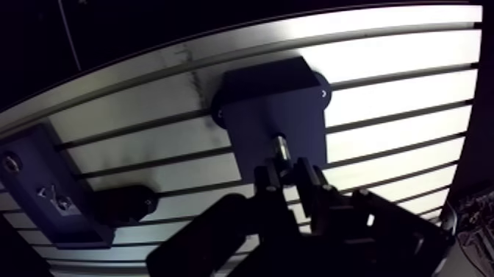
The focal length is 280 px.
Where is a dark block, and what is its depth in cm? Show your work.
Pixel: (273, 103)
Edge pixels: (224, 129), (325, 108)
Apparent span = sqrt((325 - 224)**2 + (129 - 108)**2) = 103 px
Actual span ~ 7.6 cm
Distance from the camera = focal length * actual span / apparent span = 280 * 7.6 / 103 = 20.7 cm
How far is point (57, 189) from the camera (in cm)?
34.1
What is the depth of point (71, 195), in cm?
31.7
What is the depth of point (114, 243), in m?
0.42
